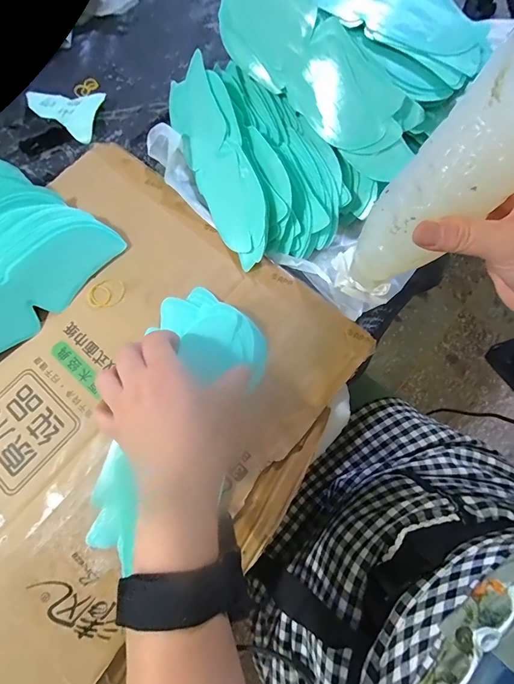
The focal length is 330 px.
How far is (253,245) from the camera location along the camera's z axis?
0.344 metres

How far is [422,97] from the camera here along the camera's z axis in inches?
13.02

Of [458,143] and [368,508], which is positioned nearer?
[458,143]

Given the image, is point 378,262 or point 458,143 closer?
point 458,143

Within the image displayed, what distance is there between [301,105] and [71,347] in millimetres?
349

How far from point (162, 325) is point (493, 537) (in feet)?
1.157

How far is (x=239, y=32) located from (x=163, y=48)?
175mm

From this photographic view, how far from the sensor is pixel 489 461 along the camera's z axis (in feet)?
1.343

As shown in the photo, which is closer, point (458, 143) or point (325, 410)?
point (458, 143)

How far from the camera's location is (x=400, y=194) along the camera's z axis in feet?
0.752

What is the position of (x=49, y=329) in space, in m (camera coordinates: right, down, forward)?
(-0.218, -0.013, 0.352)

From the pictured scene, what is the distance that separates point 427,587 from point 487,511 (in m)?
0.108

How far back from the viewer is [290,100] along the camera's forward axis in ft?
1.180

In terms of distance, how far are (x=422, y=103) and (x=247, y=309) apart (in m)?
0.270

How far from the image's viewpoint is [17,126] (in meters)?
0.408

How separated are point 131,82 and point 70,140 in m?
0.123

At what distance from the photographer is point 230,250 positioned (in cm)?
36.5

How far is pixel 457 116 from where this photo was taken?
0.637ft

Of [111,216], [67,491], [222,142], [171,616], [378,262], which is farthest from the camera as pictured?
[111,216]

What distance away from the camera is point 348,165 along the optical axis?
1.156ft

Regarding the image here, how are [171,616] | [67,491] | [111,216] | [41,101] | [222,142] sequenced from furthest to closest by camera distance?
[41,101] → [111,216] → [222,142] → [67,491] → [171,616]

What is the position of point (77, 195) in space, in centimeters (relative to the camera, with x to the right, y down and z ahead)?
(-21.2, -17.3, 39.5)

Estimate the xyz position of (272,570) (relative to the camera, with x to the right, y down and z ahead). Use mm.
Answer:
(18, 255, 372)
